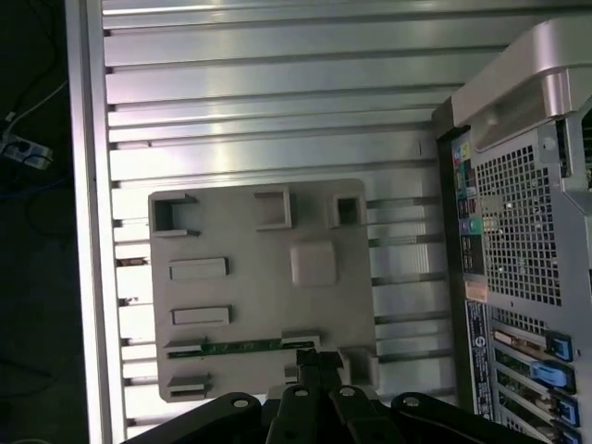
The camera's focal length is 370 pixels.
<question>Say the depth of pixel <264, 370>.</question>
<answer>Approx. 36.0 centimetres.</answer>
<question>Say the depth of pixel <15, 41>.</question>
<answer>Approx. 119.5 centimetres.</answer>
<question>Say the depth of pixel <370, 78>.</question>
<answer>Approx. 38.3 centimetres.</answer>
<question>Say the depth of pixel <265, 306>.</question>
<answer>Approx. 36.3 centimetres.</answer>
